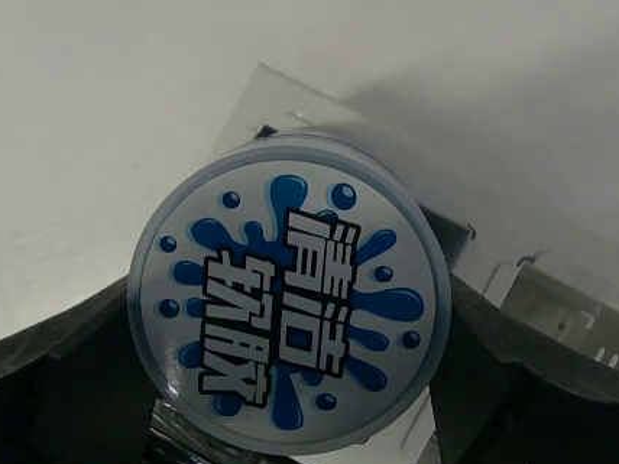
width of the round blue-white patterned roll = 6.1 cm
